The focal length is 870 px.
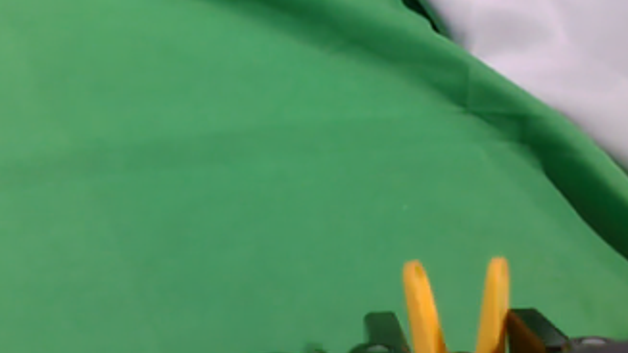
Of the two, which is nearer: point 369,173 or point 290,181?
point 290,181

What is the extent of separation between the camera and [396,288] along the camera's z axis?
0.948 ft

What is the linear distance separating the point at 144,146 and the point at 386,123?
106mm

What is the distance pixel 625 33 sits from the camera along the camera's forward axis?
0.409 m

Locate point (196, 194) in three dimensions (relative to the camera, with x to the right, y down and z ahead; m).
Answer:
(-0.034, 0.005, 0.254)

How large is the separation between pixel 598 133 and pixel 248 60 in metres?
0.170

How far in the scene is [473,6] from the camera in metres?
0.374

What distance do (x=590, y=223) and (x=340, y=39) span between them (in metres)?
0.145

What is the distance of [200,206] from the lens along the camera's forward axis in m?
0.254

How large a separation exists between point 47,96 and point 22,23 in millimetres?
23

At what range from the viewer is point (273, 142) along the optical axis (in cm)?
28.3

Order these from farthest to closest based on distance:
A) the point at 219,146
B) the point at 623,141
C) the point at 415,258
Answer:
the point at 623,141
the point at 415,258
the point at 219,146

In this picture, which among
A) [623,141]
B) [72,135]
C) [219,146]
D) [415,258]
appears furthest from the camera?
[623,141]

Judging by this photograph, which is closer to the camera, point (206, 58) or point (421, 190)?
point (206, 58)

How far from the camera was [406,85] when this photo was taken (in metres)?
0.339

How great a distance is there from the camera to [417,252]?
303mm

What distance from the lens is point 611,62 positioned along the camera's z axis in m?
0.399

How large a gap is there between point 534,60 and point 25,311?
0.851 ft

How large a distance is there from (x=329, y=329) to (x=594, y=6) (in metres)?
0.239

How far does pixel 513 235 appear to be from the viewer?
34.3cm

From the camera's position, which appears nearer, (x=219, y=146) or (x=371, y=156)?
(x=219, y=146)

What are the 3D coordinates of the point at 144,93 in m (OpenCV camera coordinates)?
(-0.051, -0.025, 0.259)

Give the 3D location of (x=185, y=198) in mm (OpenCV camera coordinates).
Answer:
(-37, 6, 251)
